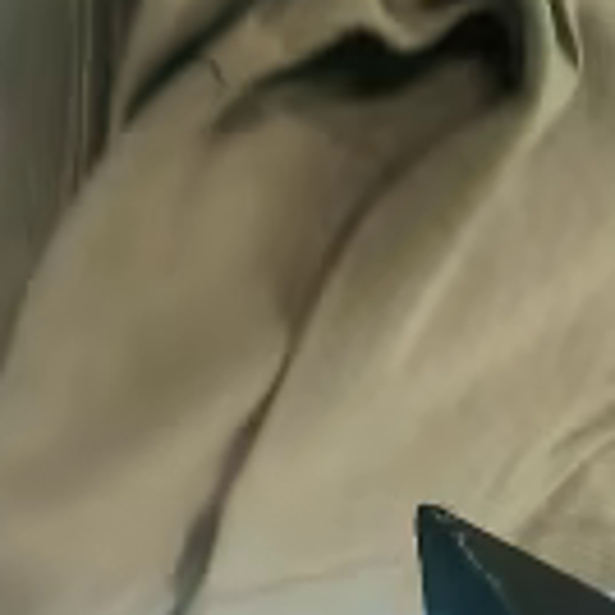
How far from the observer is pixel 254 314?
0.24m

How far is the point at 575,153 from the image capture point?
0.26m

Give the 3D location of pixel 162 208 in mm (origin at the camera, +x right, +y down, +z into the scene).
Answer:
(-29, -20, 225)

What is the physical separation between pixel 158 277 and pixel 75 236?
0.069 feet

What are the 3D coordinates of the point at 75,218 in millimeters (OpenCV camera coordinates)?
(-46, -18, 216)

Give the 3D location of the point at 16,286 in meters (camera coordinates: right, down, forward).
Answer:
(-0.058, -0.004, 0.216)

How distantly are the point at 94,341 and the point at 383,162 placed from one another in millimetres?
74

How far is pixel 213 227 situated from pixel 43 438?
0.06 m

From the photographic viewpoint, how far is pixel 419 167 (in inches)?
9.65

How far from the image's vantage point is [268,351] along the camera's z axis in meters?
0.24

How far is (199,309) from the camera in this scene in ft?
0.77

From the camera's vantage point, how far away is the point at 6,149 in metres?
0.20

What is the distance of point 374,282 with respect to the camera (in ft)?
0.80

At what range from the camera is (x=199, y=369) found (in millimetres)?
237

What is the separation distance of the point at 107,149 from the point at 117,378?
4.9 cm

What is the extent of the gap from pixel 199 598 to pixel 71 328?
0.08 metres

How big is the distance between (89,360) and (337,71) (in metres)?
0.08

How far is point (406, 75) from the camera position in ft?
0.79
